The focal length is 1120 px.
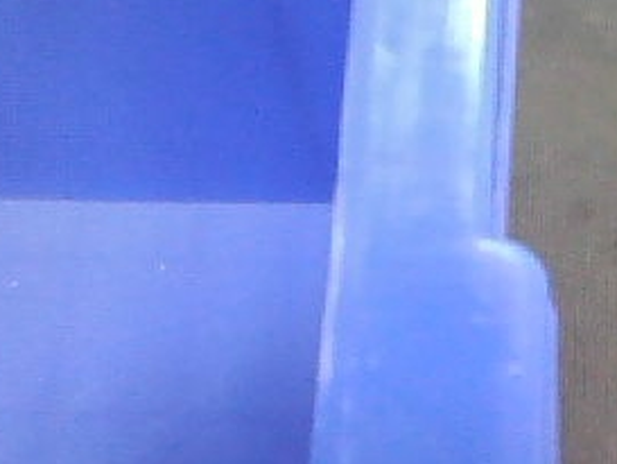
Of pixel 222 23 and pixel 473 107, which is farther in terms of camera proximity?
pixel 222 23

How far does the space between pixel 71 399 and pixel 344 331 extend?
210 mm

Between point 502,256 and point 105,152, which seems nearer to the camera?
point 502,256

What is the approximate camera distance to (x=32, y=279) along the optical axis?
319 millimetres

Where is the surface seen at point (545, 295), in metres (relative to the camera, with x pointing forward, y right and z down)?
(0.105, 0.023, 0.006)

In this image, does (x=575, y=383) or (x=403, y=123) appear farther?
(x=575, y=383)

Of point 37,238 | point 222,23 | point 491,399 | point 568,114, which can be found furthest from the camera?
point 568,114

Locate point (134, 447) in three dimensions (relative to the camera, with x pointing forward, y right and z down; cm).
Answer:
(29.1, -4.5, 5.6)

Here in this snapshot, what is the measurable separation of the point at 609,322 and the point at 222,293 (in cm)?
14.6

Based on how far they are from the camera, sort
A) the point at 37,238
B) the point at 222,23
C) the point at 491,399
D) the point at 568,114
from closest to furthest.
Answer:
the point at 491,399, the point at 222,23, the point at 37,238, the point at 568,114

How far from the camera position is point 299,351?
0.30 meters

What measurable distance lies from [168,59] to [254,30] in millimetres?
25

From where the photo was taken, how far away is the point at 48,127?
29.9 centimetres

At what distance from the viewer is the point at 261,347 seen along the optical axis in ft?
0.98

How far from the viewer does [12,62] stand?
278mm

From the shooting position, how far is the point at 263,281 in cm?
30.9

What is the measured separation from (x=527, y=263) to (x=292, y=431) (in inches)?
7.54

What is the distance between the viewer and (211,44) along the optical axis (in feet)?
0.86

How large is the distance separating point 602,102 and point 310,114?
0.622ft

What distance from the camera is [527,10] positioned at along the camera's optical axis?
459mm

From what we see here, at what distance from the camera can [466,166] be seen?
10.9 cm

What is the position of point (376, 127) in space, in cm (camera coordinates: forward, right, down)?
(11.2, 0.7, -1.0)

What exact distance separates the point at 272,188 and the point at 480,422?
0.709 feet
